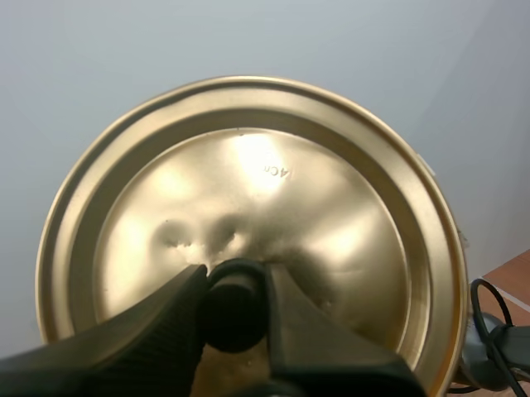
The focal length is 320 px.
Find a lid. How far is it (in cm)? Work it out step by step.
Pixel: (248, 181)
Endpoints: (57, 195), (461, 251)
Span in pixels = sqrt((461 - 57)^2 + (251 - 195)^2) = 408 px
Physical span ≈ 16.7 cm
Distance from the camera = focal length * physical span / span in pixels = 320 * 16.7 / 408 = 13.1 cm
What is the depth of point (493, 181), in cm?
60.8
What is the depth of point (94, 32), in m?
0.359
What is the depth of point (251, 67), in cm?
42.0
